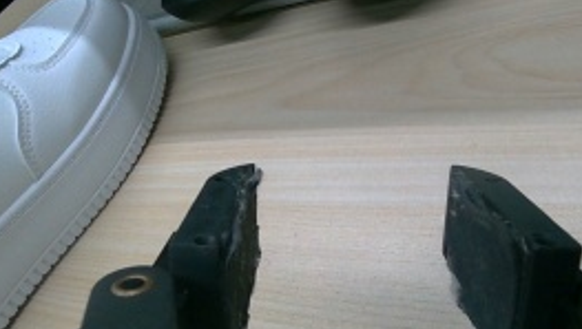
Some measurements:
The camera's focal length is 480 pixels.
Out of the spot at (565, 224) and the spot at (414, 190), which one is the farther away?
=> That's the spot at (414, 190).
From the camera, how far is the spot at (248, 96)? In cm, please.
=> The spot at (248, 96) sits about 23.4 cm away.
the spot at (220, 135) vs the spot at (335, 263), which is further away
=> I think the spot at (220, 135).
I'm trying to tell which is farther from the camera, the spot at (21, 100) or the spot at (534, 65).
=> The spot at (21, 100), by depth.
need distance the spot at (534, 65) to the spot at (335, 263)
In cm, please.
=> Around 10.0 cm.
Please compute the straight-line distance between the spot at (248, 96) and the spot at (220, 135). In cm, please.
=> They're about 2.6 cm apart.
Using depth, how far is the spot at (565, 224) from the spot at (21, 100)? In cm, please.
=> It comes to 21.0 cm.
